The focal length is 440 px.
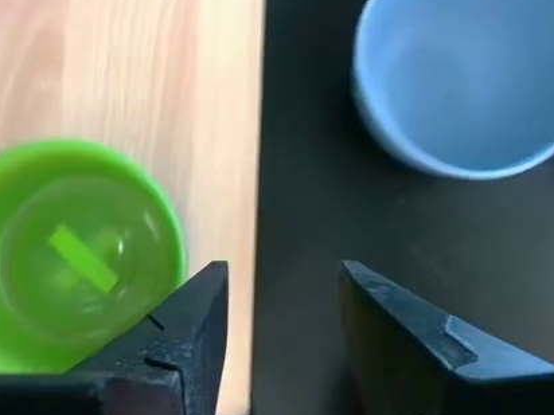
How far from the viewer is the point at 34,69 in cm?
26.3

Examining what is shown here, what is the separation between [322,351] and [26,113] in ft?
0.83

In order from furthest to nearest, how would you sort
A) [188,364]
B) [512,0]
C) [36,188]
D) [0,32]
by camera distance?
[512,0], [0,32], [36,188], [188,364]

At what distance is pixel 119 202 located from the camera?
240 mm

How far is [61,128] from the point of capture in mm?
263

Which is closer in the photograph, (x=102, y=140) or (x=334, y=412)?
(x=102, y=140)

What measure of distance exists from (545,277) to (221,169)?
25.9 cm

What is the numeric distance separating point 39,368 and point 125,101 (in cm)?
16.1

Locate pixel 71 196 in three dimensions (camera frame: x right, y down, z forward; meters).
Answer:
(-0.114, -0.006, 0.236)

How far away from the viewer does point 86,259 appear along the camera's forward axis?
23.9 cm

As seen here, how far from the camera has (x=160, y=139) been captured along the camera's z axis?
272mm

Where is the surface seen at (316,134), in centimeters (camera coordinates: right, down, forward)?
(2.9, -5.4, 32.9)

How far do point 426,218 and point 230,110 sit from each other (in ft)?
0.55

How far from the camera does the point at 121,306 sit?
0.24 m

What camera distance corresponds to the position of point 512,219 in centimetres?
34.2

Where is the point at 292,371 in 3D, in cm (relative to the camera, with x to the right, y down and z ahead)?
(1.1, 11.6, 31.0)

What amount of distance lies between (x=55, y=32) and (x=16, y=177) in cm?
10.9

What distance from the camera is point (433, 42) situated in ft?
1.09

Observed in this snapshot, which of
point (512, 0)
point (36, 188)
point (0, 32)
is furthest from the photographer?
point (512, 0)

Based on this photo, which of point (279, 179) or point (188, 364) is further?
point (279, 179)

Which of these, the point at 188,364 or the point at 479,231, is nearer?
the point at 188,364

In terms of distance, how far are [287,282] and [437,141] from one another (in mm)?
151

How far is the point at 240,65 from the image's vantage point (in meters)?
0.28
